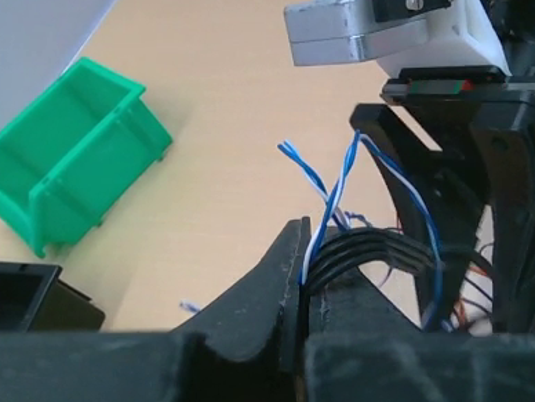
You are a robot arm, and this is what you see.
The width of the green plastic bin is 133 mm.
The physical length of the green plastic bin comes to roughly 189 mm.
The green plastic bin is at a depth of 479 mm.
